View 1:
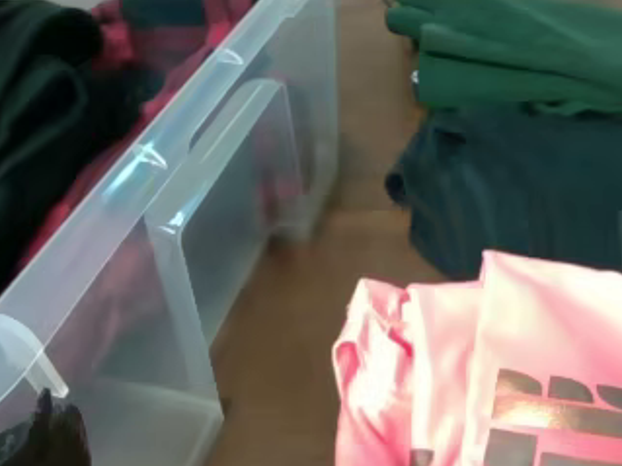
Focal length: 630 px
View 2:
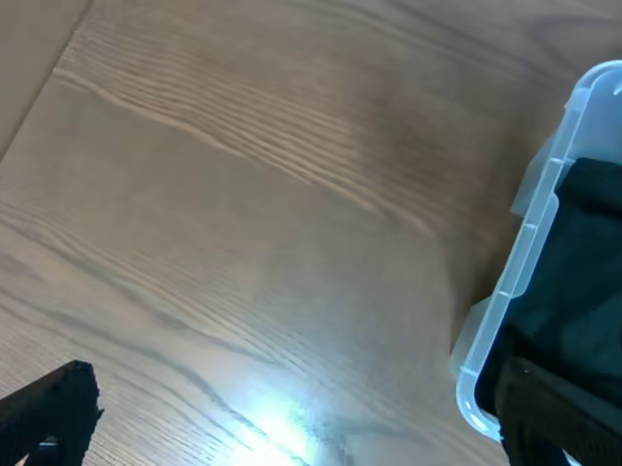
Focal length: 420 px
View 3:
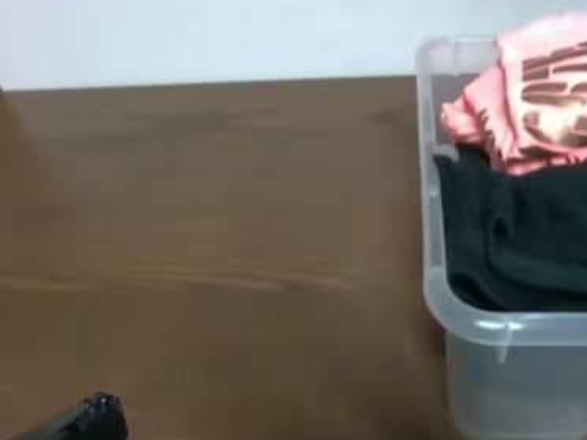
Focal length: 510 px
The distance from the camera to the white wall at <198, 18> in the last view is 646 millimetres.
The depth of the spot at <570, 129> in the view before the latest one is 310 millimetres.
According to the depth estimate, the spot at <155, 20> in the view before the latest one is 516 millimetres from the camera.
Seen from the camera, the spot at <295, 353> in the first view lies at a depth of 282 millimetres.
